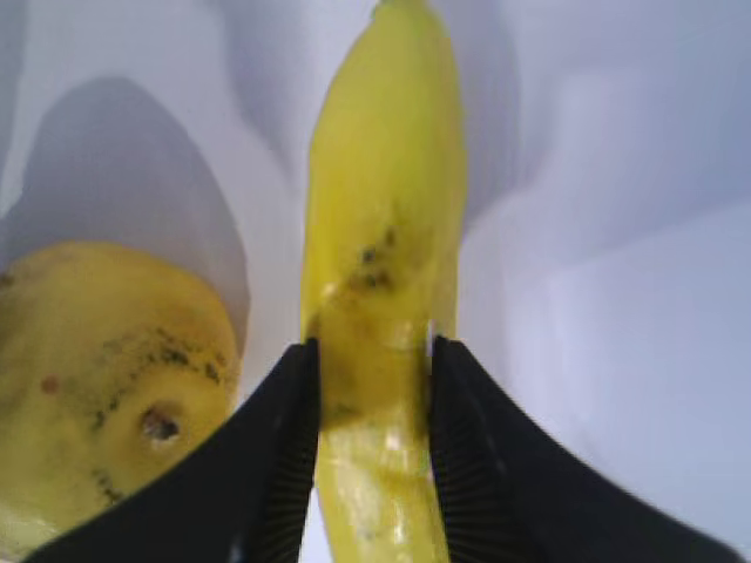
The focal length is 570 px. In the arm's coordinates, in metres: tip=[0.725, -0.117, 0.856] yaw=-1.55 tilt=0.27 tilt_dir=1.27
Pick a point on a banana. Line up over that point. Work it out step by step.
Banana: pixel (381, 270)
Where the gripper would land: (372, 380)
Gap right in the picture ≈ 0.003 m
Gap up in the picture ≈ 0.027 m
Picture right, in the arm's axes = (cos(yaw), sin(yaw)) = (cos(-1.55), sin(-1.55)) = (0.021, -1.000)
Picture up, in the arm's axes = (-sin(yaw), cos(yaw)) = (1.000, 0.021)
Move = gap right × picture right + gap up × picture up = 0.003 × (0.021, -1.000) + 0.027 × (1.000, 0.021) = (0.027, -0.002) m
Target = tip + move = (0.725, -0.117) + (0.027, -0.002) = (0.752, -0.119) m
Distance to move = √(0.027² + (-0.002)²) = 0.027 m
Lined up before the move (within 0.02 m)? 0.027 ≥ 0.02, so no
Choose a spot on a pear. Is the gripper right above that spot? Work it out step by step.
Pear: pixel (107, 386)
Where the gripper would land: (372, 380)
Gap right in the picture ≈ -0.054 m
Gap up in the picture ≈ -0.001 m
Picture right, in the arm's axes = (cos(yaw), sin(yaw)) = (cos(-1.55), sin(-1.55)) = (0.021, -1.000)
Picture up, in the arm's axes = (-sin(yaw), cos(yaw)) = (1.000, 0.021)
Move = gap right × picture right + gap up × picture up = -0.054 × (0.021, -1.000) + (-0.001) × (1.000, 0.021) = (-0.002, 0.054) m
Target = tip + move = (0.725, -0.117) + (-0.002, 0.054) = (0.723, -0.063) m
Distance to move = √((-0.002)² + 0.054²) = 0.054 m
Lined up (within 0.02 m)? 0.054 ≥ 0.02, so no
